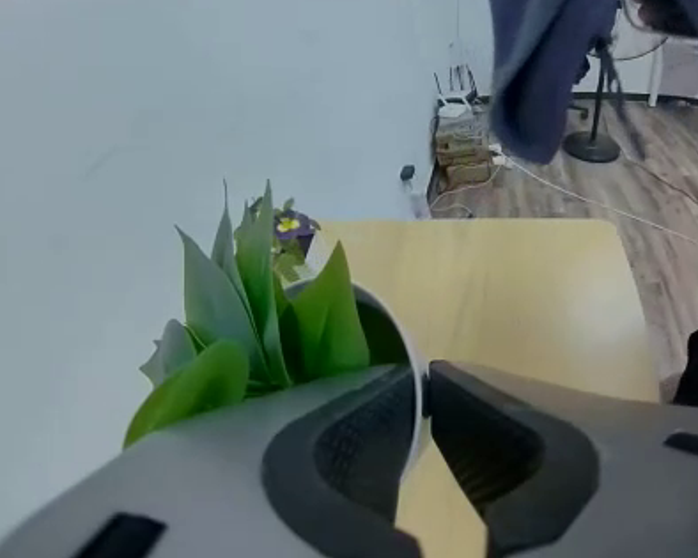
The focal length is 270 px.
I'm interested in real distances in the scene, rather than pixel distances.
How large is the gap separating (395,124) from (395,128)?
17 mm

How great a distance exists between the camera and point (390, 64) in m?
0.921

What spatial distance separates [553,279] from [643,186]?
1594 millimetres

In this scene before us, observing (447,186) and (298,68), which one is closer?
(298,68)

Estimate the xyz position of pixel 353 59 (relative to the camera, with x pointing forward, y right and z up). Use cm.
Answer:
(70.3, -2.3, 70.4)

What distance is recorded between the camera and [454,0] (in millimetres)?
1376

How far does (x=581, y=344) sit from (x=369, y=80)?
994mm

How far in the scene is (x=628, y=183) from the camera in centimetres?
94.7

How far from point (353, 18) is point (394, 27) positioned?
0.431 m

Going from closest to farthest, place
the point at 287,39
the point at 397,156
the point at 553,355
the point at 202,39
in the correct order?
the point at 553,355 < the point at 202,39 < the point at 287,39 < the point at 397,156

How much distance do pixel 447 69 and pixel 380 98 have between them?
132.8 centimetres

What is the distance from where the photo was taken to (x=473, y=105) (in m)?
1.400

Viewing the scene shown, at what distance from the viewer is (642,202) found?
2.801ft

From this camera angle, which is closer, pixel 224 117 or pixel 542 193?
pixel 224 117

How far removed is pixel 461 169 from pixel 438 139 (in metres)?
0.243

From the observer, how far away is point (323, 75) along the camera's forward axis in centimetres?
60.1

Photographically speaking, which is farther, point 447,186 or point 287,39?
point 447,186

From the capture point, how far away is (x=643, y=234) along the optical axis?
787 millimetres

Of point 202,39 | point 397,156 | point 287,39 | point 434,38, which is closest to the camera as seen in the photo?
point 202,39

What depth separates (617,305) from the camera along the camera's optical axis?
0.773 ft

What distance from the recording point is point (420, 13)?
1178 millimetres

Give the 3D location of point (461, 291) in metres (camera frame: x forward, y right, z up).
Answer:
(0.350, 0.154, -0.020)

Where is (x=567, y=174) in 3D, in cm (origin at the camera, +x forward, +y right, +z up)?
(117.6, 130.1, 61.0)
